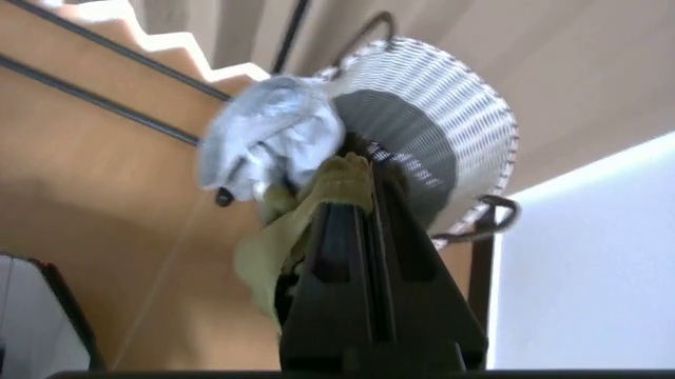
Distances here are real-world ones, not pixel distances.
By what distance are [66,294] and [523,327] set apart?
99.7 cm

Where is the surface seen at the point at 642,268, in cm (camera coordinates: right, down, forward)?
(61.8, 15.8, 68.7)

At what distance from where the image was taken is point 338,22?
0.80 meters

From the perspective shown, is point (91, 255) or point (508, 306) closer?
point (91, 255)

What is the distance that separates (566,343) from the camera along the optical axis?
78.7 cm

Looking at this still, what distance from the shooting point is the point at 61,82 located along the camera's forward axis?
2.449 feet

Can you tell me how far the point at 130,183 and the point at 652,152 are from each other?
112.9 cm

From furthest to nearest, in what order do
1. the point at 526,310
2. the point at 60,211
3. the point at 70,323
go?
1. the point at 526,310
2. the point at 60,211
3. the point at 70,323

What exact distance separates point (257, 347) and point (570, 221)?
82.6 centimetres

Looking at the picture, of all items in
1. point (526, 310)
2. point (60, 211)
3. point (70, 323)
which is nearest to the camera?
point (70, 323)

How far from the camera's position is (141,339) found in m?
0.68

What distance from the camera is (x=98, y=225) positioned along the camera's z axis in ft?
2.29

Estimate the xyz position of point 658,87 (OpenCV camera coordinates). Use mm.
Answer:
(629, -202, 664)

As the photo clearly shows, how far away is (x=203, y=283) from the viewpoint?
0.75 meters

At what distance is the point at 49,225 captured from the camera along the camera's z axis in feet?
2.18

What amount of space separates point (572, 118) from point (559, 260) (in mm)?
355

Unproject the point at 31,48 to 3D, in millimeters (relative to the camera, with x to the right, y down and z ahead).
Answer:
(-674, -314, 746)

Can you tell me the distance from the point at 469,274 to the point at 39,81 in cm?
124.7

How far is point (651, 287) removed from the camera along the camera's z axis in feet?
2.19

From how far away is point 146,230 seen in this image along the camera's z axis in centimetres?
73.2

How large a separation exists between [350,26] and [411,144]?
12.35 inches

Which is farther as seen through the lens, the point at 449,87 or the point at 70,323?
the point at 449,87
